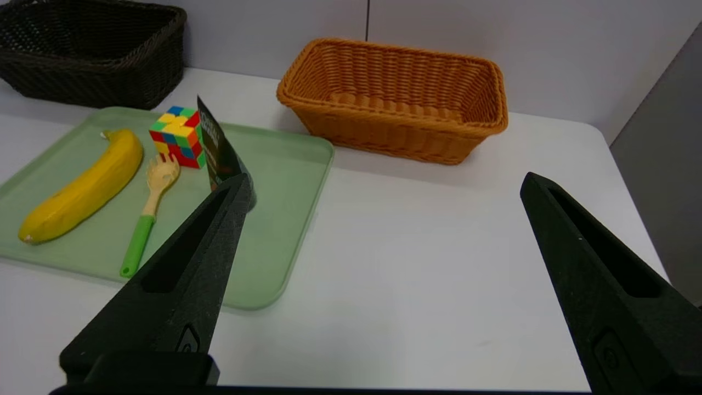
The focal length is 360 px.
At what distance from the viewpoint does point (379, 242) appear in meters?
0.400

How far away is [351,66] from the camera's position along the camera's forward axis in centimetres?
57.2

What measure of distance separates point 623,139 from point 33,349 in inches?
32.58

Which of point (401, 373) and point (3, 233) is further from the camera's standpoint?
point (3, 233)

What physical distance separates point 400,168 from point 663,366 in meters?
0.427

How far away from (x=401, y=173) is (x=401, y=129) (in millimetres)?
63

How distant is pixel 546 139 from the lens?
536 mm

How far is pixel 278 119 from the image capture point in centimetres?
54.6

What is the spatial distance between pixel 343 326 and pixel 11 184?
44.5 cm

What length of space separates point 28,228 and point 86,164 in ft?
0.419

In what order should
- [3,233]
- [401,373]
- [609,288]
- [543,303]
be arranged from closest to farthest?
[609,288]
[401,373]
[543,303]
[3,233]

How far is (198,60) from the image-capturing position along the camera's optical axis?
64.5cm

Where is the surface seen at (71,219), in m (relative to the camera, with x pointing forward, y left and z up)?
(0.383, 0.307, -0.021)

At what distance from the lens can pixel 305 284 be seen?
36.3 cm

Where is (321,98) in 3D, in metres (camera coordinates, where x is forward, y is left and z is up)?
(0.564, 0.051, 0.160)

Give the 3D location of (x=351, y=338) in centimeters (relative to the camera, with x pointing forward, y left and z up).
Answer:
(32.8, 0.2, -12.8)

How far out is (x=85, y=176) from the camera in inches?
15.83

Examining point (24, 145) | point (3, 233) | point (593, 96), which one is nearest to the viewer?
point (3, 233)

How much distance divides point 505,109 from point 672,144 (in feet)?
1.189

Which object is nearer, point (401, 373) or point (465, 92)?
point (401, 373)

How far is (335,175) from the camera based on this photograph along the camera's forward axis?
1.537 feet

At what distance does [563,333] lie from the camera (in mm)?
337

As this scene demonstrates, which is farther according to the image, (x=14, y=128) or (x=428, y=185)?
(x=14, y=128)
